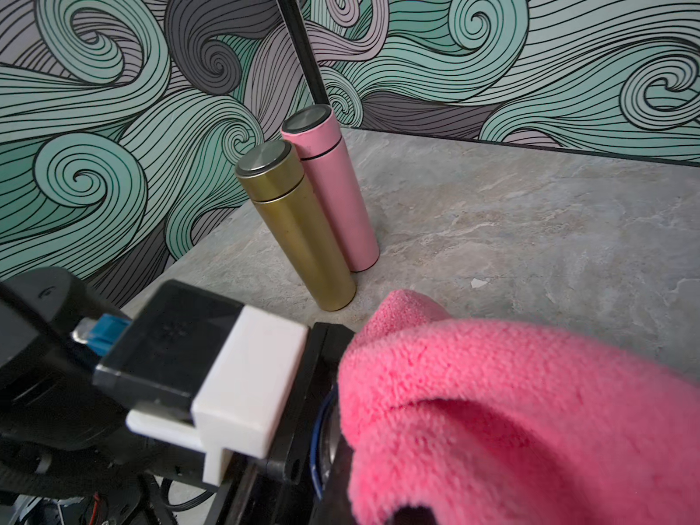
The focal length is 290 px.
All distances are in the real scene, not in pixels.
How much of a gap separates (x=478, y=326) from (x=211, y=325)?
2.68 inches

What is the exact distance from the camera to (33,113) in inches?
19.12

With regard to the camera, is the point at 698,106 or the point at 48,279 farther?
the point at 698,106

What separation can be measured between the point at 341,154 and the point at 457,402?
0.32 meters

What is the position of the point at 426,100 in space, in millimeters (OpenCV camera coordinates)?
(176, -345, 659)

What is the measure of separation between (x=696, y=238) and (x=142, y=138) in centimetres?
89.2

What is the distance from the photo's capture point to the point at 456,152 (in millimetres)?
600

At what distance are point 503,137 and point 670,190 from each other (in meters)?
0.29

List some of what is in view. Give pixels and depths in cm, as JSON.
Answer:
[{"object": "cloth", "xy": [531, 408], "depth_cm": 5.5}]

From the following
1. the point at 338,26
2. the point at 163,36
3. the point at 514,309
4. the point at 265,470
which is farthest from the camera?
the point at 338,26

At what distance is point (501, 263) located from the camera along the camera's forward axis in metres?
0.40

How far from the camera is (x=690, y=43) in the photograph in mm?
361

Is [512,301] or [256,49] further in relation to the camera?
[256,49]

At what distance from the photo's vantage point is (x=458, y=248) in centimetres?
44.0

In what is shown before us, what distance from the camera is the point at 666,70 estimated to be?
39.0 centimetres

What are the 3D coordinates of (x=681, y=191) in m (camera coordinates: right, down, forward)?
(0.464, -0.092, 0.382)

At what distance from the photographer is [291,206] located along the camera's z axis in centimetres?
31.3

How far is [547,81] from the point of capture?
1.610 feet
